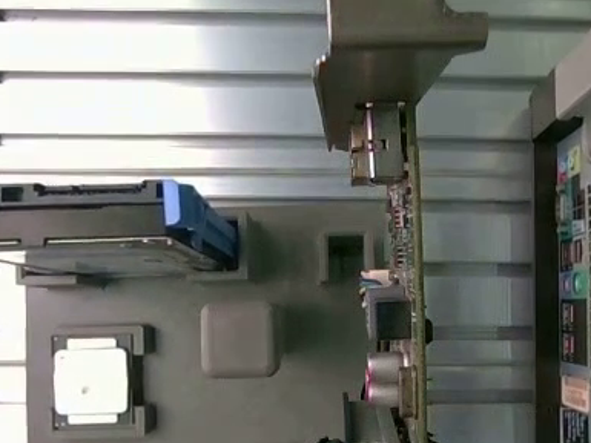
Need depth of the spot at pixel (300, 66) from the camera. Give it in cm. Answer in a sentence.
In this image, the depth of the spot at pixel (300, 66) is roughly 39.6 cm.

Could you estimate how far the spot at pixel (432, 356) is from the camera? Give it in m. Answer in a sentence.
In this image, the depth of the spot at pixel (432, 356) is roughly 0.363 m.

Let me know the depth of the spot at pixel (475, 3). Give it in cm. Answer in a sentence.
The depth of the spot at pixel (475, 3) is 39.5 cm.

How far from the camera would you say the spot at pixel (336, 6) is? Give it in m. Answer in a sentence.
The camera sees the spot at pixel (336, 6) at a depth of 0.113 m.

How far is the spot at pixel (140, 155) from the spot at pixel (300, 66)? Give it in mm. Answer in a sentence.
The 3D distance between the spot at pixel (140, 155) and the spot at pixel (300, 66) comes to 115 mm.

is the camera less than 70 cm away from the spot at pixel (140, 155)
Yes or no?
yes

